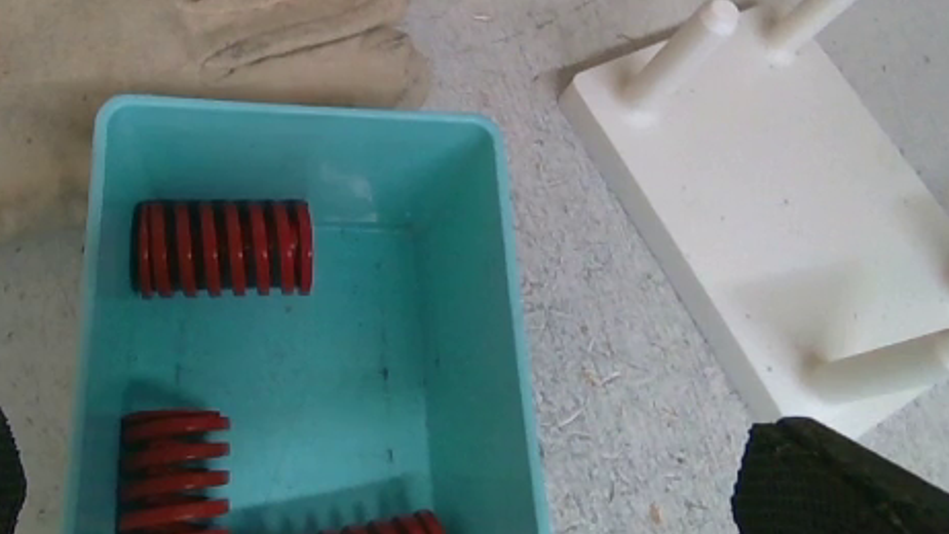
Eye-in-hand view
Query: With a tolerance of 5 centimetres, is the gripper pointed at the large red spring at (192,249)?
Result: No.
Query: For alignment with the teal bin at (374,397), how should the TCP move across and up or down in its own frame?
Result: Left by 0.4 centimetres; down by 10.0 centimetres.
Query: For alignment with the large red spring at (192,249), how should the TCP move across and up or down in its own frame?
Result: Left by 5.8 centimetres; down by 5.0 centimetres.
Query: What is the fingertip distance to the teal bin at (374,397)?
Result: ~16.3 centimetres.
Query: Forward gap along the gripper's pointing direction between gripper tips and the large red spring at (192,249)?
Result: ~13.5 centimetres.
